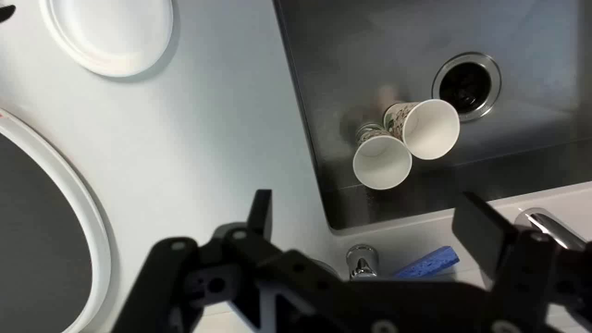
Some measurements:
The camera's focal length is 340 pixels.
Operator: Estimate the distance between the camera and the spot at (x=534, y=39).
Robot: Approximately 55.9 cm.
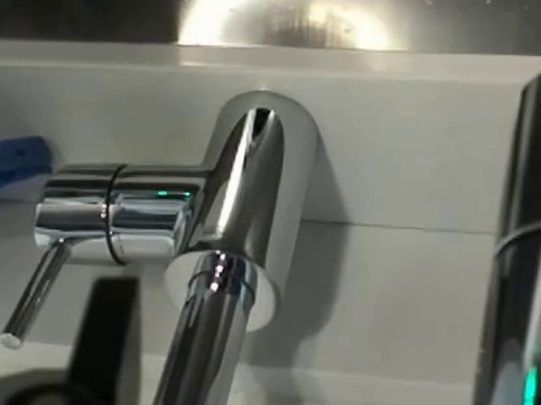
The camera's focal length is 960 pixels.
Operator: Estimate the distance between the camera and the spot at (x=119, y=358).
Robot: Approximately 12.8 cm.
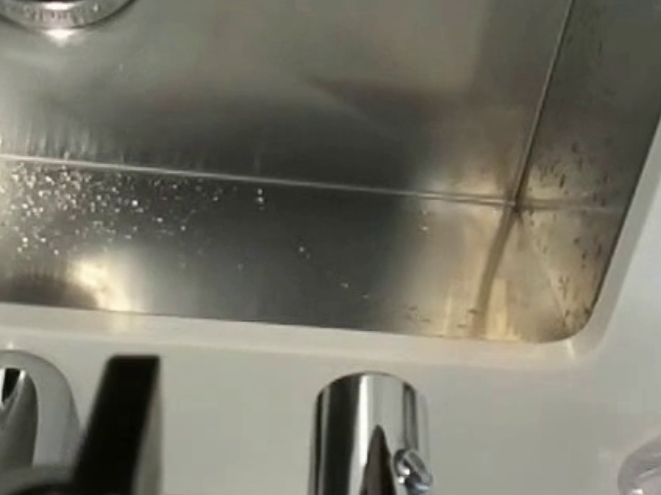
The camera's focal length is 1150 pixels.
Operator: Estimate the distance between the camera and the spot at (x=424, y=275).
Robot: Approximately 63.6 cm.
